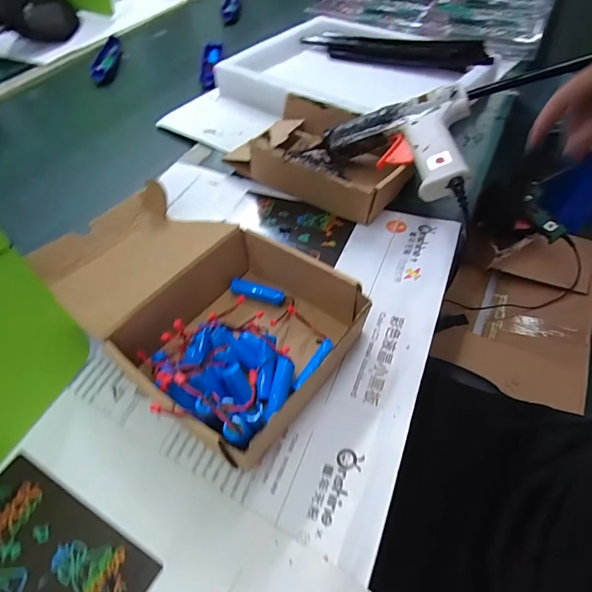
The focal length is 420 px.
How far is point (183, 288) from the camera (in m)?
0.35
